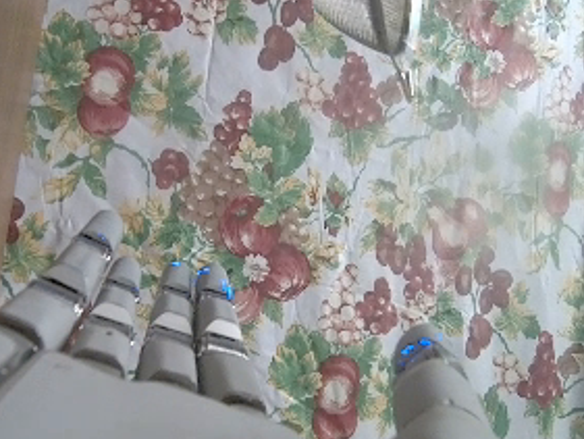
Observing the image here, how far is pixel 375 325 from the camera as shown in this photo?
22.11 inches

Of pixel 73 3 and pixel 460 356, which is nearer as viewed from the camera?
pixel 73 3

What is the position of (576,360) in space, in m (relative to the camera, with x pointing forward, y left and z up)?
(0.655, -0.375, -0.178)

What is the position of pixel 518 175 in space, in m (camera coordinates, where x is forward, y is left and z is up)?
(0.659, -0.292, 0.048)

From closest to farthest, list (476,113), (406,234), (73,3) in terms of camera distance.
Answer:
(73,3), (406,234), (476,113)

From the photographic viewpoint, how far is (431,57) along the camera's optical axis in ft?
2.10

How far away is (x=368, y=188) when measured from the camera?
0.58 metres

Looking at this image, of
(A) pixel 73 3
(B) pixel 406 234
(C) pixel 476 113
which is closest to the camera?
(A) pixel 73 3

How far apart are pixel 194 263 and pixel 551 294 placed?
0.47 metres

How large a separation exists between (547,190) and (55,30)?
2.095ft

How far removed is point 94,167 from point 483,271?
486 millimetres

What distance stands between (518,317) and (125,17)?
1.925 ft

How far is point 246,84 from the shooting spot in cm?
55.7

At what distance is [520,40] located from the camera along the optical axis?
68.8cm

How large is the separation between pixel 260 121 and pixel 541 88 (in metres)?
0.40

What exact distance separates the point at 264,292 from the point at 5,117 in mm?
304

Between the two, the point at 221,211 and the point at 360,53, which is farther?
the point at 360,53

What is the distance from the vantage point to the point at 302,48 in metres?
0.59

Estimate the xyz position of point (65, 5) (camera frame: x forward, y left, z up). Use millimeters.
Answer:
(507, 250, 215)

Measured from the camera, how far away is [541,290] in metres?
0.65

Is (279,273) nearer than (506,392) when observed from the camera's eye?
Yes

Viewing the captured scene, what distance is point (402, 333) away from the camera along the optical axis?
57.1cm

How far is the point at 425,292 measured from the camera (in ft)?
1.93
